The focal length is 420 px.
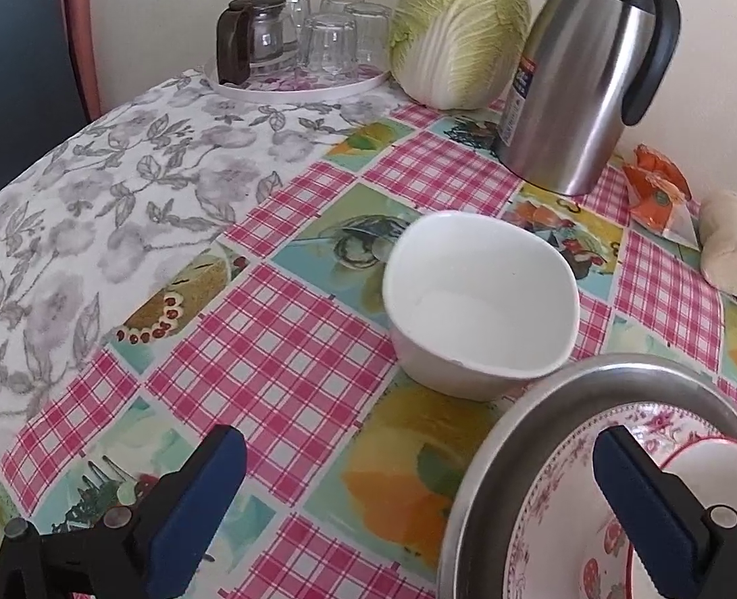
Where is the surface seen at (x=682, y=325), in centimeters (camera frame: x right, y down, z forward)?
(27.6, 2.2, 29.0)

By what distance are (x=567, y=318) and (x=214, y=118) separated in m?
0.425

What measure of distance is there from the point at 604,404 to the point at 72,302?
0.367m

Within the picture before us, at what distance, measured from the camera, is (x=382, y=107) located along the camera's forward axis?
459mm

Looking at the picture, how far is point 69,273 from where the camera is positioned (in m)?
0.282

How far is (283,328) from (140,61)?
1135 mm

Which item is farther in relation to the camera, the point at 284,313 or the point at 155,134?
the point at 155,134

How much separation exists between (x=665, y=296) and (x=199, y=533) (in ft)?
1.271

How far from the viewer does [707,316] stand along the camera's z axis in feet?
0.970

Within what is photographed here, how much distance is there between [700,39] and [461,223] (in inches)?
17.70

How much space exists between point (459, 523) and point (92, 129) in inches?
22.60

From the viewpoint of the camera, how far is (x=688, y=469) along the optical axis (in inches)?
5.01

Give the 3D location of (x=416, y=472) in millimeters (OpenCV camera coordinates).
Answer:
(25, 96, 215)

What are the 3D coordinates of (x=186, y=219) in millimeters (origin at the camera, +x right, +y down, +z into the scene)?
(-156, -67, 323)

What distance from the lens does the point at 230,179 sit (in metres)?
0.351

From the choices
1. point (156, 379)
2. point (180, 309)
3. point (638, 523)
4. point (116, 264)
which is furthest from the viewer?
point (116, 264)

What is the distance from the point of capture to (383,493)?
20.7 centimetres

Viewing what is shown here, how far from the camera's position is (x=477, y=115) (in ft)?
1.555

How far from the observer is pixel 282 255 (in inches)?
11.95

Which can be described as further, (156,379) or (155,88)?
(155,88)

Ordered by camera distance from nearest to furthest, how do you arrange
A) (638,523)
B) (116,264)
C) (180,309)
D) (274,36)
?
(638,523) → (180,309) → (116,264) → (274,36)

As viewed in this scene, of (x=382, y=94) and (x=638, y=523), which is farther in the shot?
(x=382, y=94)

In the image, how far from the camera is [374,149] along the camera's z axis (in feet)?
1.287
